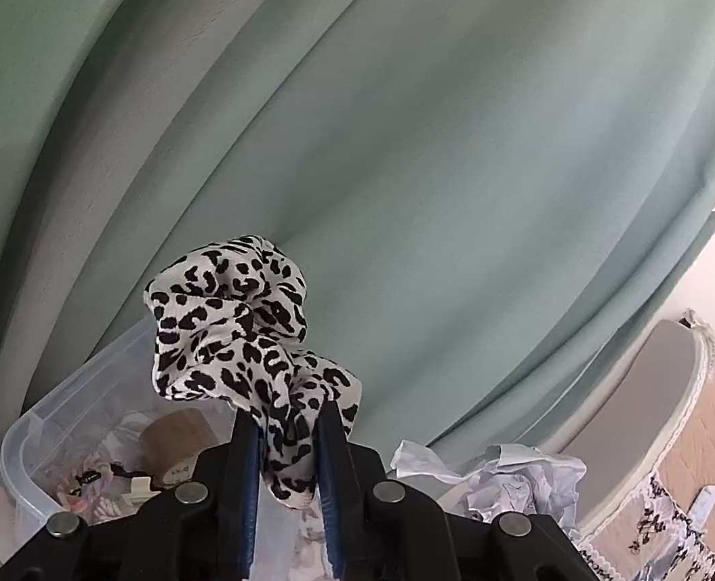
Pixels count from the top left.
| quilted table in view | false |
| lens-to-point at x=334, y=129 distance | 0.391 metres |
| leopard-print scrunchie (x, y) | x=231, y=329 |
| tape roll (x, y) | x=177, y=441 |
